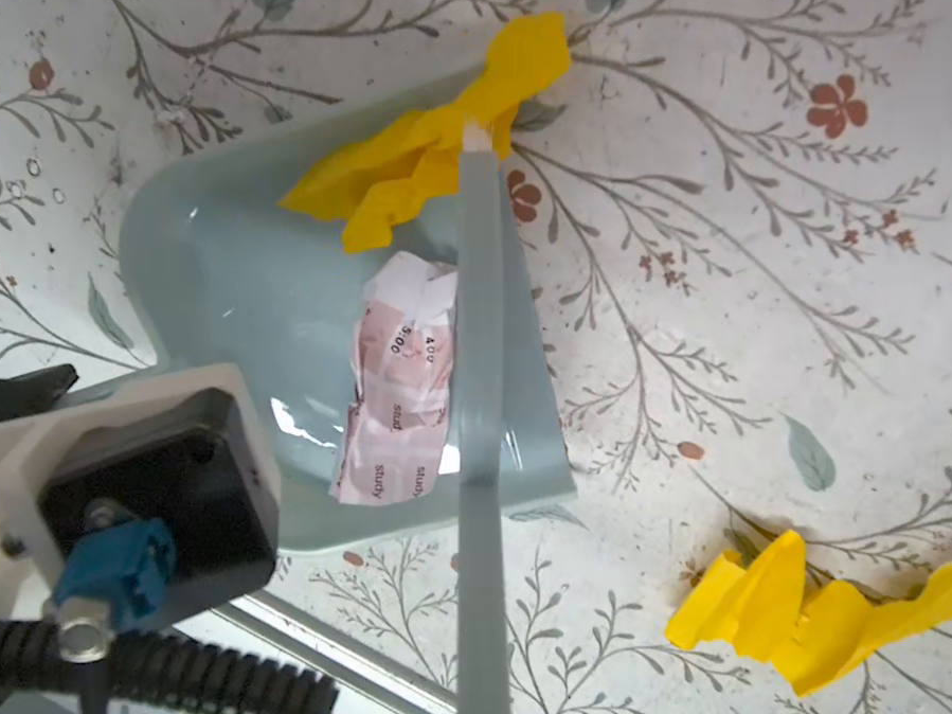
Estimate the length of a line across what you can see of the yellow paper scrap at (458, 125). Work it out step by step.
Actual size: about 8.0 cm
Edges: (330, 220), (567, 45)
Size in the image = sqrt((567 - 330)^2 + (220 - 45)^2) = 295 px
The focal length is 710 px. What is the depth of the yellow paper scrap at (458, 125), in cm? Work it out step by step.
Depth = focal length * actual size / size in the image = 710 * 8.0 / 295 = 19.3 cm
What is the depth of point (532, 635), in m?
0.27
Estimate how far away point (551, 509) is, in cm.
25.0
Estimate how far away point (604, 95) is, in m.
0.20
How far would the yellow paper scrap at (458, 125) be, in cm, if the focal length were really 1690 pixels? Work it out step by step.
Depth = focal length * actual size / size in the image = 1690 * 8.0 / 295 = 45.8 cm
